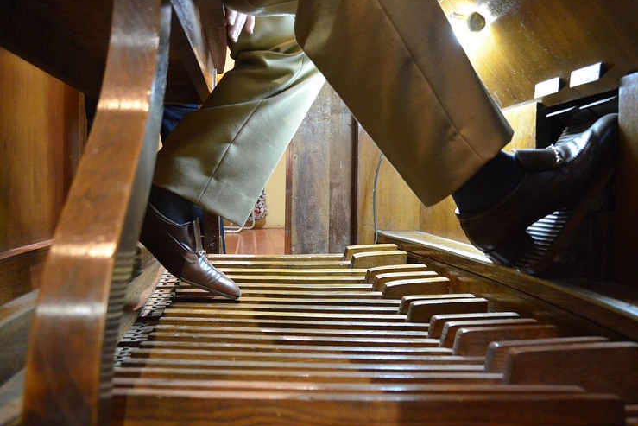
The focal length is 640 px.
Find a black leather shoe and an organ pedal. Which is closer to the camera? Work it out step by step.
Black leather shoe: pixel (544, 192), depth ≈ 94.0 cm
Organ pedal: pixel (357, 364), depth ≈ 83.7 cm
Depths: 83.7 < 94.0
Closer to the camera: organ pedal
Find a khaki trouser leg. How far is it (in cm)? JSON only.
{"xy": [242, 124], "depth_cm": 111.6}
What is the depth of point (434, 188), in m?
0.85
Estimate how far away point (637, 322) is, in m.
0.81
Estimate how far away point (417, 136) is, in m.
0.83
